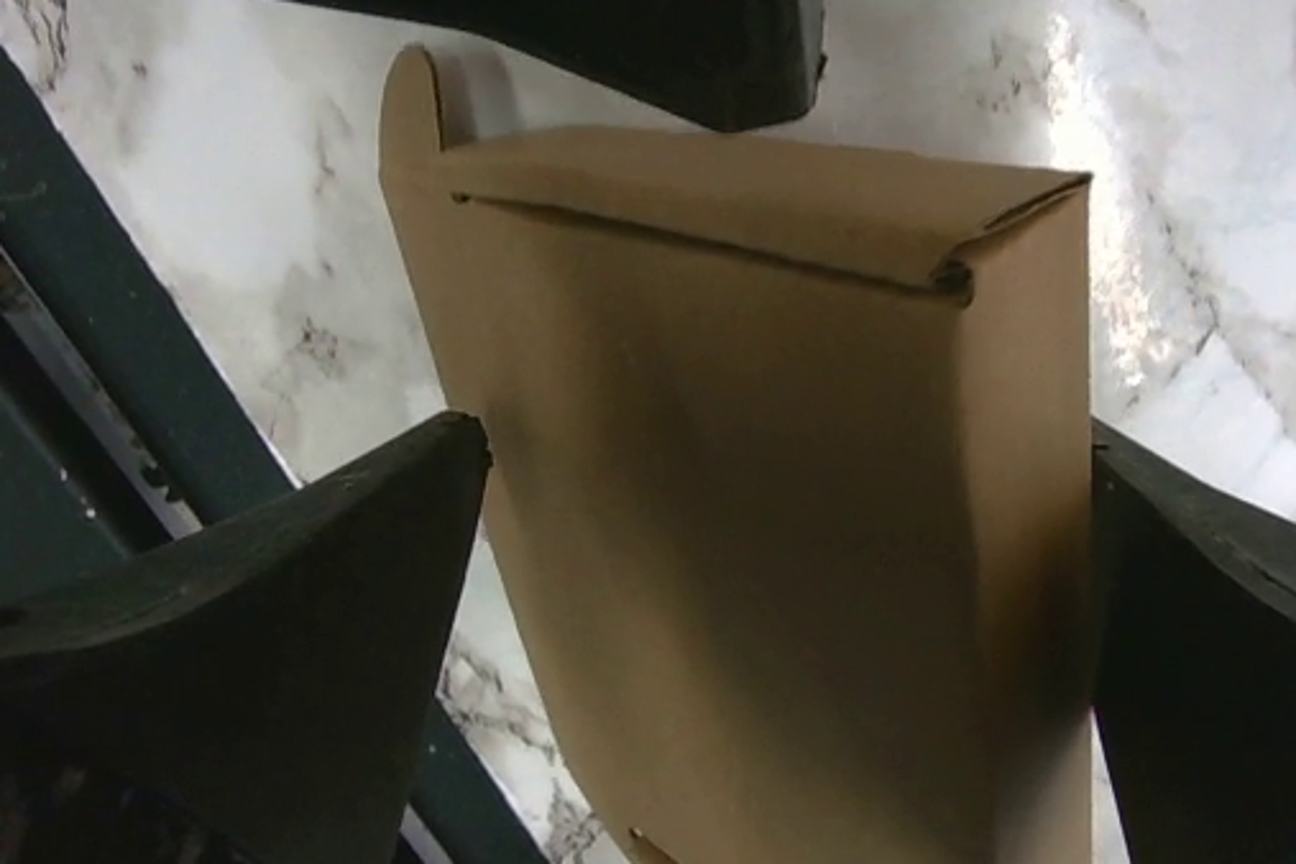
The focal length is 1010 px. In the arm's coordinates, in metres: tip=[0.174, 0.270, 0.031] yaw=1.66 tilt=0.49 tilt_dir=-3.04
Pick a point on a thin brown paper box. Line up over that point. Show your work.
Thin brown paper box: pixel (773, 374)
Where the gripper would land: (758, 434)
Gap right in the image ≈ 0.004 m
Gap up in the image ≈ 0.029 m
Image right, in the arm's axes = (cos(yaw), sin(yaw)) = (cos(1.66), sin(1.66)) = (-0.089, 0.996)
Image up, in the arm's axes = (-sin(yaw), cos(yaw)) = (-0.996, -0.089)
Move = gap right * image right + gap up * image up = 0.004 * (-0.089, 0.996) + 0.029 * (-0.996, -0.089) = (-0.029, 0.001) m
New position = tip + move = (0.174, 0.270) + (-0.029, 0.001) = (0.145, 0.271) m
Length of the move = sqrt((-0.029)^2 + 0.001^2) = 0.029 m
Lined up to begin with (within 0.02 m)? 0.029 >= 0.02, so no
